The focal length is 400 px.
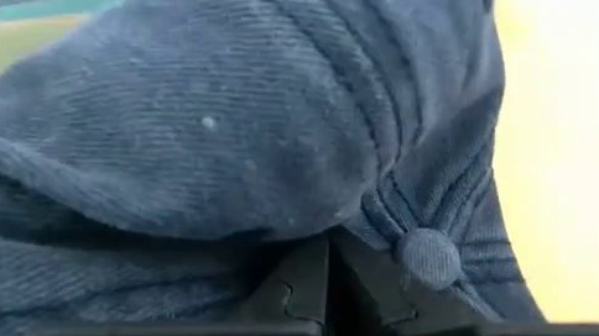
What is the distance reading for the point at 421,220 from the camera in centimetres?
11.0

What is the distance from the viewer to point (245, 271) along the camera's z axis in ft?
0.287

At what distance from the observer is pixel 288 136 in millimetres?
77

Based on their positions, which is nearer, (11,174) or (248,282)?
(11,174)

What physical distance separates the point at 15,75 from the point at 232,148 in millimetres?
47

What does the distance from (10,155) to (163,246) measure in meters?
0.032

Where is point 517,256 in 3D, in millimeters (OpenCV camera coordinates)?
(78, 32, 145)

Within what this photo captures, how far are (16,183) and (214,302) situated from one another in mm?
44

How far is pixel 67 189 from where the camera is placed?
0.218ft

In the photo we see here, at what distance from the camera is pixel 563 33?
217mm

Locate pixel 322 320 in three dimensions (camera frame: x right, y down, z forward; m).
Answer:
(0.003, 0.023, 0.060)

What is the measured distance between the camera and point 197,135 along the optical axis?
73 mm

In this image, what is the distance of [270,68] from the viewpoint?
0.248ft

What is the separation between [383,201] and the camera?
10.5cm

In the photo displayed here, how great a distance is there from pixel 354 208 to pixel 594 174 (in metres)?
0.135

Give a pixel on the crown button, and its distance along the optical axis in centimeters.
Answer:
[427, 256], 10.1 centimeters
